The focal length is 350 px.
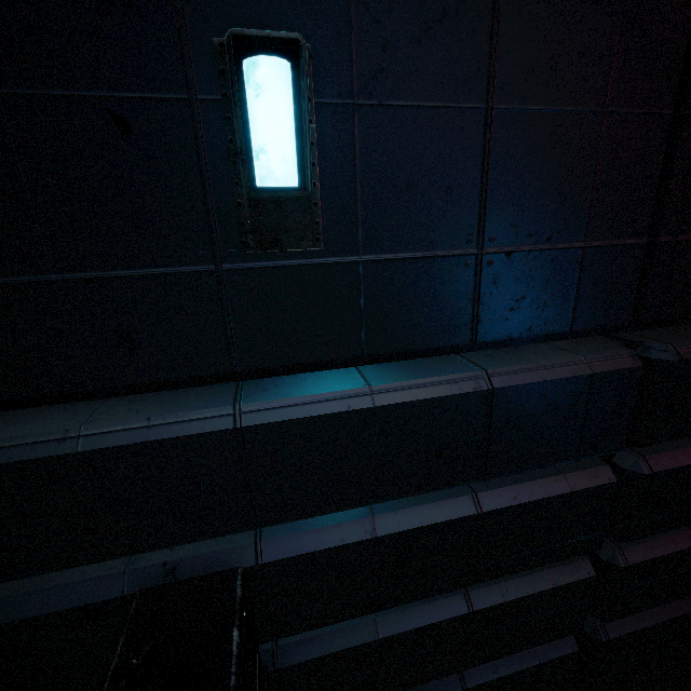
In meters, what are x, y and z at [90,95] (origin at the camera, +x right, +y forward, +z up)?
(-1.09, 1.47, 1.07)

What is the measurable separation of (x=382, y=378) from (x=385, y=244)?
79 centimetres

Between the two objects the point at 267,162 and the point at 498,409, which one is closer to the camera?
the point at 267,162

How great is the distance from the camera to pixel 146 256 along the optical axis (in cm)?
169

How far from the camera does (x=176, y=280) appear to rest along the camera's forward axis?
5.75 feet

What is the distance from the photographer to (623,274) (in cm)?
237

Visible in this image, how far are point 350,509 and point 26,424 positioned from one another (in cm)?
181

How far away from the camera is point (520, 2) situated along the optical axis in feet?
5.74

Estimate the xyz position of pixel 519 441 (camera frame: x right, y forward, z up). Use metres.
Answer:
(1.16, 2.30, -0.64)

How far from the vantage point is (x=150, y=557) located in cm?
208

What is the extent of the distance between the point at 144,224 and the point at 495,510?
9.11 feet

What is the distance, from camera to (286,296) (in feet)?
6.23

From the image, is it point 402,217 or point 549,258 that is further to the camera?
point 549,258

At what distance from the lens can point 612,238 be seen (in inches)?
89.3

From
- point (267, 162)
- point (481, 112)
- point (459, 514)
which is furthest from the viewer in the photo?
point (459, 514)

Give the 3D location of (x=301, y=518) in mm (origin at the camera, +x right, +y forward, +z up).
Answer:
(-264, 2082, -1044)

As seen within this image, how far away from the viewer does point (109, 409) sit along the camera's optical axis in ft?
6.22

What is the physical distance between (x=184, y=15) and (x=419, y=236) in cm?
145

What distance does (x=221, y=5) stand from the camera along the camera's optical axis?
149 cm

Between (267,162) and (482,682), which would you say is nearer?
(267,162)

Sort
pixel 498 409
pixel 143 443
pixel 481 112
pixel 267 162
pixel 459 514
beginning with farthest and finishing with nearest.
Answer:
pixel 459 514 > pixel 498 409 > pixel 481 112 > pixel 143 443 > pixel 267 162

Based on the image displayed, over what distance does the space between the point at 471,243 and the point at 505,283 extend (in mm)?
365

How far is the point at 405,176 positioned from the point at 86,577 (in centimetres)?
288
